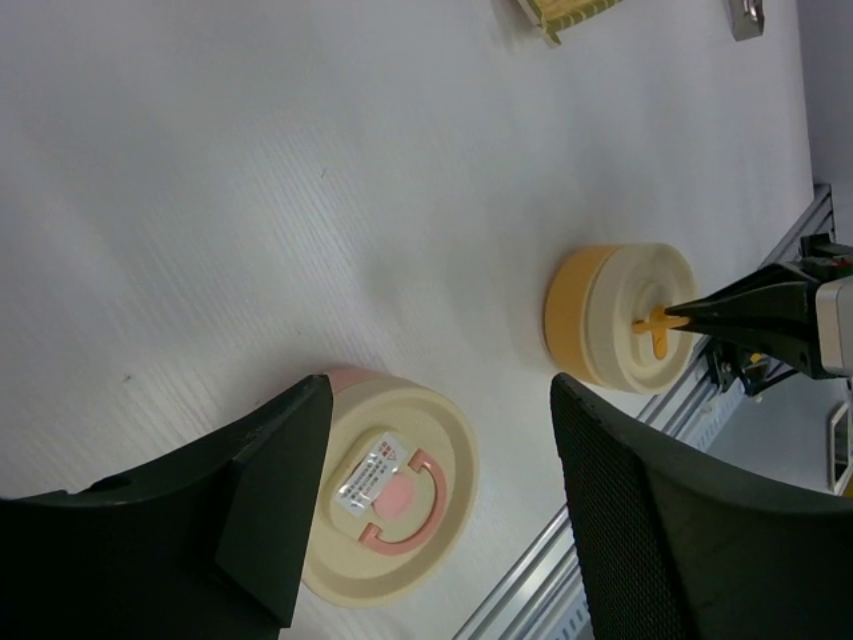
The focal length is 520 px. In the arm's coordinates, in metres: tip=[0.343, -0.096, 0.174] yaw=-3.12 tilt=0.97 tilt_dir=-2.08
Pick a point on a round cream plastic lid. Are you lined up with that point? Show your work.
Round cream plastic lid: pixel (365, 559)
Spot straight below the gripper: (261, 338)
Offset right in the image ≈ 0.032 m
Offset up in the image ≈ -0.111 m
Image right, in the arm's axes = (cos(yaw), sin(yaw)) = (cos(-3.12), sin(-3.12)) = (-1.000, -0.022)
Image up, in the arm's axes = (-sin(yaw), cos(yaw)) = (0.022, -1.000)
Move = offset right * image right + offset up * image up = 0.032 * (-1.000, -0.022) + (-0.111) * (0.022, -1.000) = (-0.034, 0.110) m
New position = tip + move = (0.343, -0.096) + (-0.034, 0.110) = (0.309, 0.014) m
Distance to move = sqrt((-0.034)^2 + 0.110^2) = 0.115 m
Lined up (within 0.02 m)? 0.115 >= 0.02, so no
